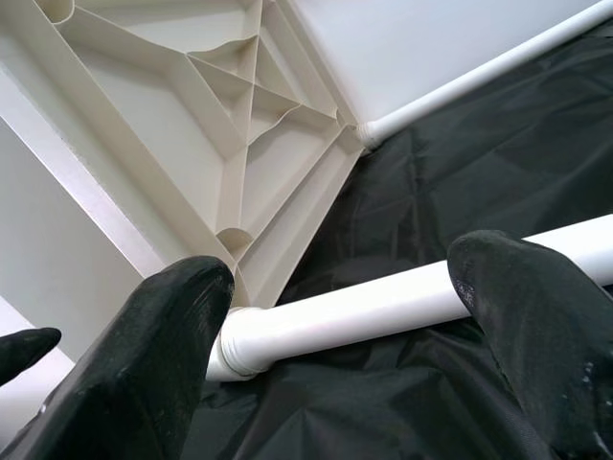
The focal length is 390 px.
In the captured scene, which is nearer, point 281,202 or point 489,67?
point 281,202

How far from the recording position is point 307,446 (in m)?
0.23

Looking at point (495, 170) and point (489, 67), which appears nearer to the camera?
point (495, 170)

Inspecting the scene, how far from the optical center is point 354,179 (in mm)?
654

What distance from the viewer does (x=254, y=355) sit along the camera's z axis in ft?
0.96

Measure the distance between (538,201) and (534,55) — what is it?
40.5cm

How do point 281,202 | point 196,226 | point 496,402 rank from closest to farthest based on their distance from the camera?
point 496,402 → point 196,226 → point 281,202

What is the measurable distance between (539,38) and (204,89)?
1.749ft

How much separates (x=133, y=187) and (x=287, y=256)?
0.648ft

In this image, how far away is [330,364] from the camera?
0.28 meters

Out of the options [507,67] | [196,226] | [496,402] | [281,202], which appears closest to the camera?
[496,402]

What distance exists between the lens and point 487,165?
43.4cm

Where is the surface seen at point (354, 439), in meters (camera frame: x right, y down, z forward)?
(0.027, 0.118, 0.212)

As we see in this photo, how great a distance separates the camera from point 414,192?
475 mm

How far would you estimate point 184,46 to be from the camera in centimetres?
42.0

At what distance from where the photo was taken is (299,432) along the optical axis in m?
0.24

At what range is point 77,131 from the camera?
0.29 m

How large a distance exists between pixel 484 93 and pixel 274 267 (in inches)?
18.10

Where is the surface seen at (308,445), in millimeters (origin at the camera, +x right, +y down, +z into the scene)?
(1, 129, 225)

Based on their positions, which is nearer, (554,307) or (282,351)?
(554,307)

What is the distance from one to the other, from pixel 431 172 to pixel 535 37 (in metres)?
0.32

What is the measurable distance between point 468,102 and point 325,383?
55.4 centimetres

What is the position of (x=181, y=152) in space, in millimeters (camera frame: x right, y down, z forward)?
(-122, -70, 376)
